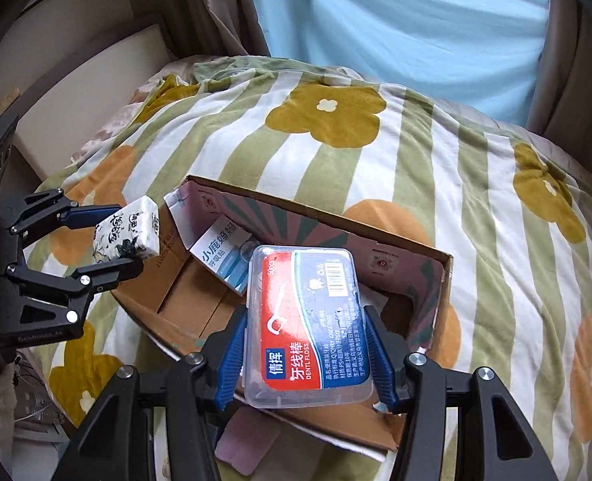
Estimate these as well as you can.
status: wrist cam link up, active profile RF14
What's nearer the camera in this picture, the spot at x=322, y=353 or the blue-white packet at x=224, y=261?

The spot at x=322, y=353

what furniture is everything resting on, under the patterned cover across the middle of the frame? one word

Bed

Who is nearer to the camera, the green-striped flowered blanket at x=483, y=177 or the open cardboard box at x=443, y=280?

The open cardboard box

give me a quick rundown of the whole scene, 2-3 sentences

Black gripper jaws with blue pads are holding a clear plastic case with a red and blue label over an open cardboard box. The box sits on a bed with a striped, flowered cover, and a second gripper at the left holds a small white packet with black print. There's a light blue curtain or sheet at the top of the view.

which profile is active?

RF14

